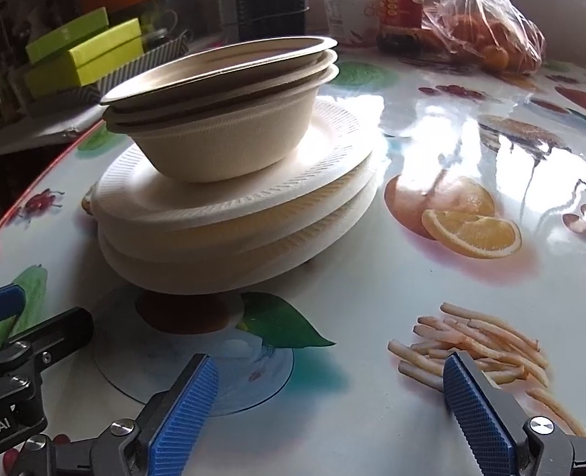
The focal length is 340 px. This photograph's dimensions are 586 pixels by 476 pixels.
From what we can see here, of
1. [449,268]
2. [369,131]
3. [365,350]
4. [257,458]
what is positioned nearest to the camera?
[257,458]

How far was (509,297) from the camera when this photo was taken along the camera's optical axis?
0.128m

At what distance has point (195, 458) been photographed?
0.099m

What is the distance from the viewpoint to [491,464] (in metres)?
0.059

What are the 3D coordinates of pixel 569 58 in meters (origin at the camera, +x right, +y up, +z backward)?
(0.546, 0.393, -0.441)

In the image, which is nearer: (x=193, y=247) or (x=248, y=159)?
(x=193, y=247)

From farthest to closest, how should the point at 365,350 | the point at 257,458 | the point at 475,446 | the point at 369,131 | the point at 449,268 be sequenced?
the point at 369,131, the point at 449,268, the point at 365,350, the point at 257,458, the point at 475,446

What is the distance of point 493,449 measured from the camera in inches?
2.34

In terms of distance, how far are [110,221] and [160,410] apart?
4.09 inches

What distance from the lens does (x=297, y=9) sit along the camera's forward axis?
37.5 cm

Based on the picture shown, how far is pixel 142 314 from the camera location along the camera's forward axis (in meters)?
0.148

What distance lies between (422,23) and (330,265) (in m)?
0.406

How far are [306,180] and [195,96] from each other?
5.8cm

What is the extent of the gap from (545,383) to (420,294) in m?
0.069

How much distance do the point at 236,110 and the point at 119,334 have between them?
114 millimetres

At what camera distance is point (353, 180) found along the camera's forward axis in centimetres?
15.3

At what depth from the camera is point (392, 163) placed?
20.6 cm

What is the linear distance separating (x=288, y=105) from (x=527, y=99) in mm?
315

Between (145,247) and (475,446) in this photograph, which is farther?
(145,247)

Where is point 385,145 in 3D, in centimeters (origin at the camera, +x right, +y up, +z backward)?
(6.2, 6.5, -22.2)

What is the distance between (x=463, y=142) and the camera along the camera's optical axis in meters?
0.219

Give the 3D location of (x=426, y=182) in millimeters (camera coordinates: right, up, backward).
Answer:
(79, 35, -190)
